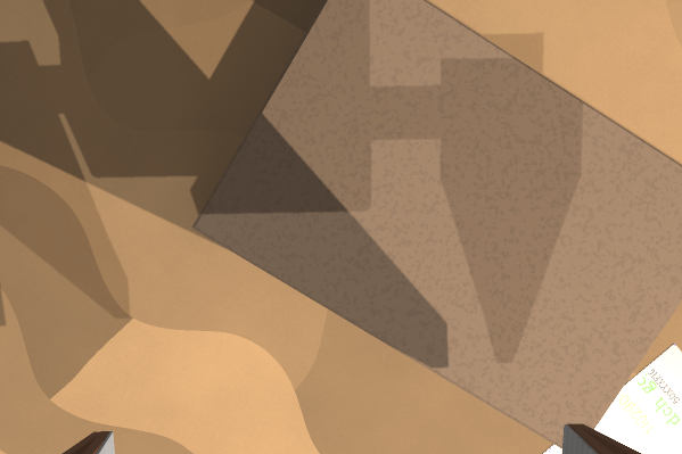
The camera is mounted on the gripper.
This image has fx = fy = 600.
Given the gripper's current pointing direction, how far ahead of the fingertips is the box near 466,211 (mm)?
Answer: 35 mm
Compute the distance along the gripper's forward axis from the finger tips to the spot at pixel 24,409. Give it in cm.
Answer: 5.0 cm
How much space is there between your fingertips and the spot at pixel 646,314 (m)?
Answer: 0.094 m
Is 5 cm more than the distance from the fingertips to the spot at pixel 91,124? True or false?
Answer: false
